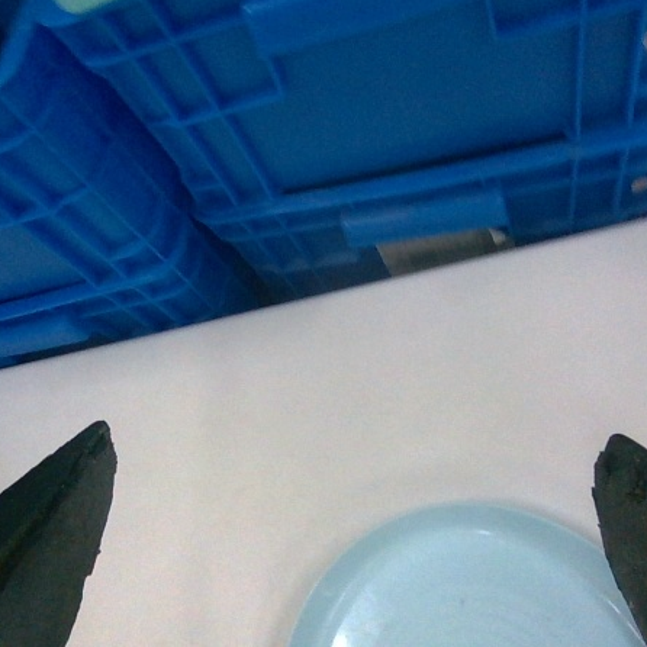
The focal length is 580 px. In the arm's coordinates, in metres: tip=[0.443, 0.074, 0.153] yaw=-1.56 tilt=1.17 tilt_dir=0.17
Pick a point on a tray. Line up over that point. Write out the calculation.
Tray: at (464, 589)
Spot straight below the gripper: (490, 621)
Error right in the picture ≈ -0.010 m
Error up in the picture ≈ 0.014 m
Picture right, in the arm's axes = (cos(yaw), sin(yaw)) = (cos(-1.56), sin(-1.56)) = (0.011, -1.000)
Picture up, in the arm's axes = (-sin(yaw), cos(yaw)) = (1.000, 0.011)
Move = error right × picture right + error up × picture up = -0.010 × (0.011, -1.000) + 0.014 × (1.000, 0.011) = (0.014, 0.010) m
Goal = tip + move = (0.443, 0.074) + (0.014, 0.010) = (0.457, 0.084) m
Distance to move = √(0.014² + 0.010²) = 0.017 m
Already lined up (within 0.02 m)? 0.017 < 0.02, so yes
